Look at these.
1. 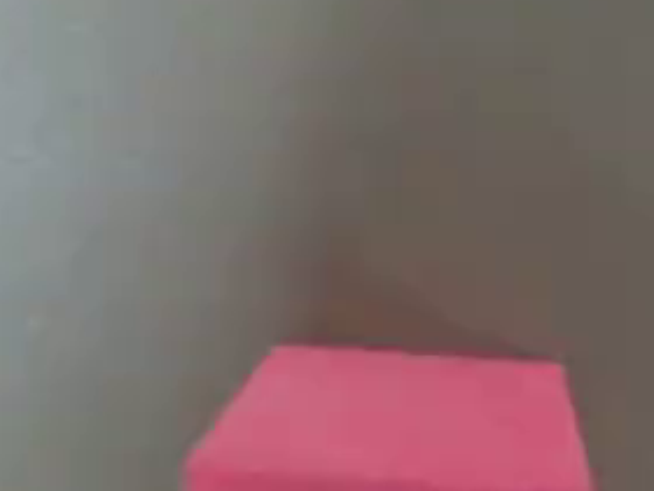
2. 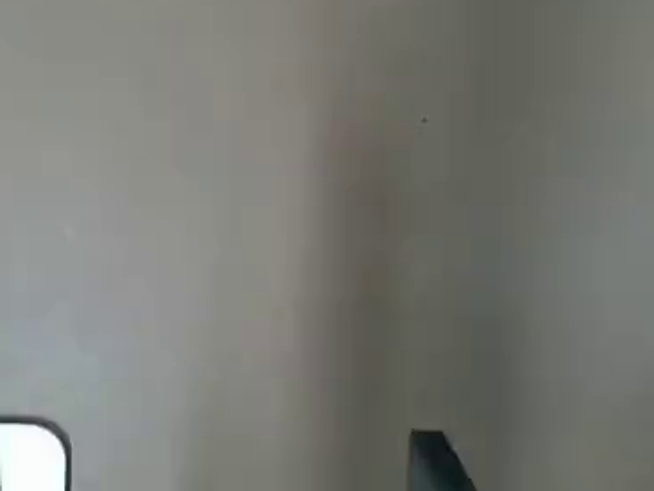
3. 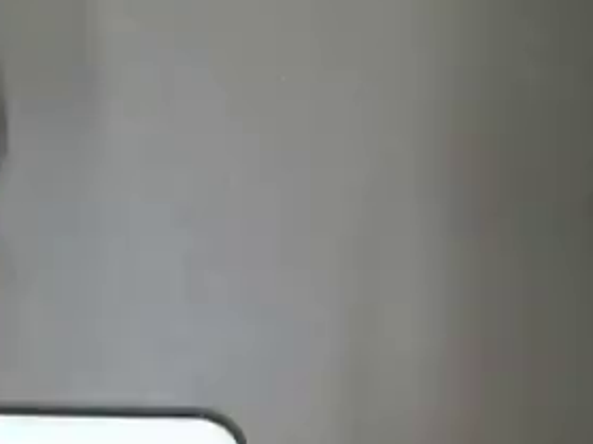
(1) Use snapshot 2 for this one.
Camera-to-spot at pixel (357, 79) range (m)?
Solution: 0.646
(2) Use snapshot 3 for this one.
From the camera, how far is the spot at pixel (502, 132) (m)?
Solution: 0.588
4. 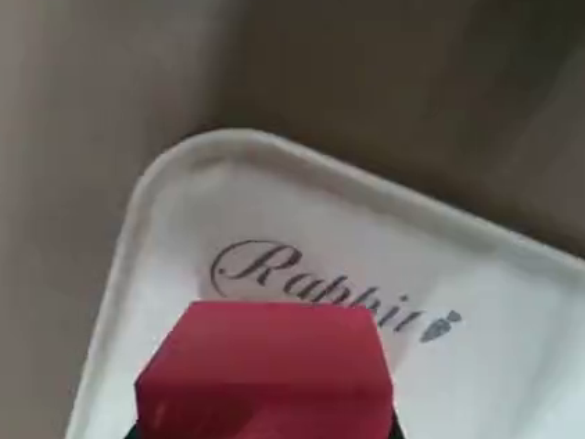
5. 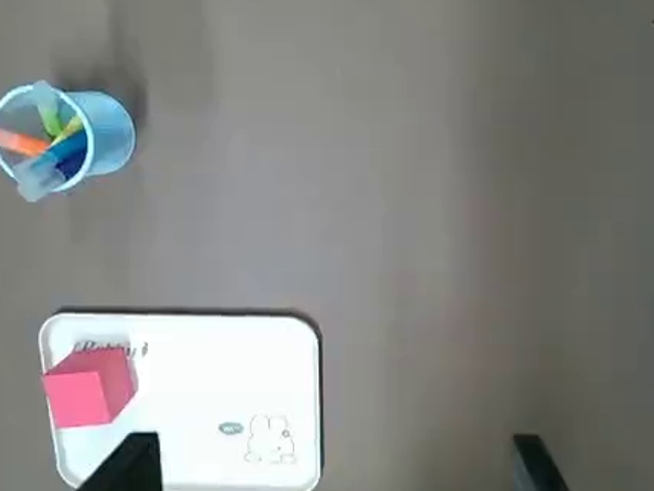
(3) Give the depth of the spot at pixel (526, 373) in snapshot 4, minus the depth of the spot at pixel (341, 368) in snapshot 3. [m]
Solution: -0.420
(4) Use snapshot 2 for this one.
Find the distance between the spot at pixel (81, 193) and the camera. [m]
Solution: 0.614
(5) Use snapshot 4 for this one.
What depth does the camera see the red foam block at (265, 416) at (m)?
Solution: 0.125
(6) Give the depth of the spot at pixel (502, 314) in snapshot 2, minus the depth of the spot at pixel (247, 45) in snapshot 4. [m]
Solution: 0.540
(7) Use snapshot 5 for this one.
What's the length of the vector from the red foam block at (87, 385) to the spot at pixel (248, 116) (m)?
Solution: 0.314
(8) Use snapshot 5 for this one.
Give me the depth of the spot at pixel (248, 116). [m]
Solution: 0.591
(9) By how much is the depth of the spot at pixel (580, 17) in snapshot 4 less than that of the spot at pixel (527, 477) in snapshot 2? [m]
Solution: 0.565
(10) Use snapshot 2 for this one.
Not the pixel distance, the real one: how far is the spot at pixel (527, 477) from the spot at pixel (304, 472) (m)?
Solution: 0.220
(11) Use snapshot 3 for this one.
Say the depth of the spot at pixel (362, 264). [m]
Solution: 0.604
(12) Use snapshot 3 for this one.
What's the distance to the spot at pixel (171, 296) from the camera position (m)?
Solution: 0.614
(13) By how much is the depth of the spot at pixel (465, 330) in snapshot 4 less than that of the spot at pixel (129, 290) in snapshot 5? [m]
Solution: 0.462
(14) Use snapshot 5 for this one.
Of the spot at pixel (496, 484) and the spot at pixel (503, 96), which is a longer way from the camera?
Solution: spot at pixel (496, 484)
